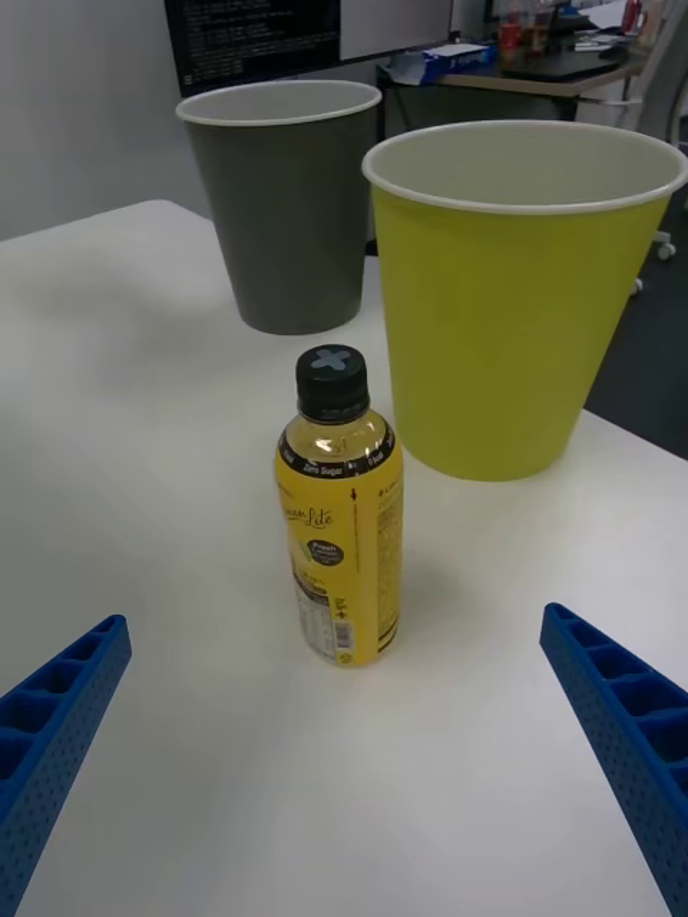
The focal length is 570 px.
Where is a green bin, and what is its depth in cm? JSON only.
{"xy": [518, 303], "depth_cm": 34.5}
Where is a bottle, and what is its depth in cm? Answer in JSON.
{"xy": [340, 509], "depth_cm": 25.5}
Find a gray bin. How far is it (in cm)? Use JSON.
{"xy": [284, 202], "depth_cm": 54.9}
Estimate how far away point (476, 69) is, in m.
1.978
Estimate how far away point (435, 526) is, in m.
0.438
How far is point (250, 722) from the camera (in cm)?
33.2
